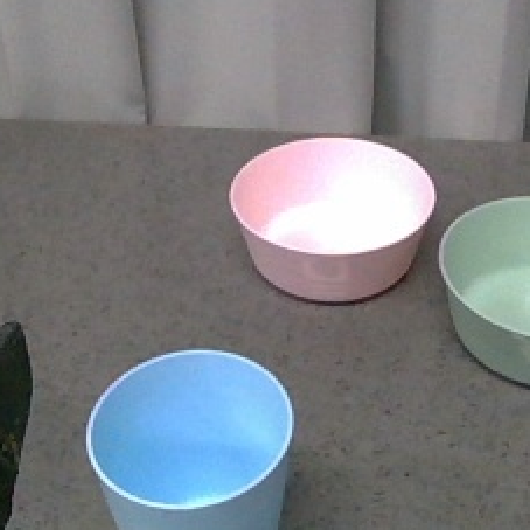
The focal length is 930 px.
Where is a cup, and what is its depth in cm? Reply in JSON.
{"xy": [192, 430], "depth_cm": 39.8}
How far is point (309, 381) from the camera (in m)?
0.480
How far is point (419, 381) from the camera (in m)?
0.478
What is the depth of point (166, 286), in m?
0.546
